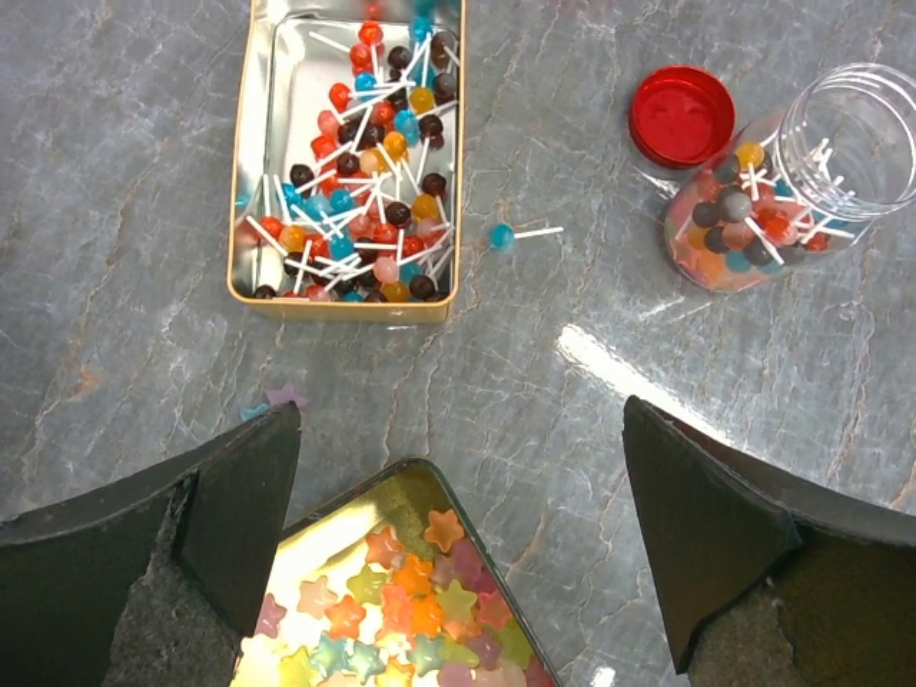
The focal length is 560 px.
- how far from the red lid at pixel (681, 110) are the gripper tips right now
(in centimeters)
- About 29.9 cm straight-line.
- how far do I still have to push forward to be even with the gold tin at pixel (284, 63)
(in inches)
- Approximately 10.6 in.
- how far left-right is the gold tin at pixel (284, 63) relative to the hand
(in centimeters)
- 10.9 cm to the left, roughly.
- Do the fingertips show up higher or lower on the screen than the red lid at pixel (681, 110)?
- In the camera image, the fingertips appear lower than the red lid at pixel (681, 110).
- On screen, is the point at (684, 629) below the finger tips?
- Yes.
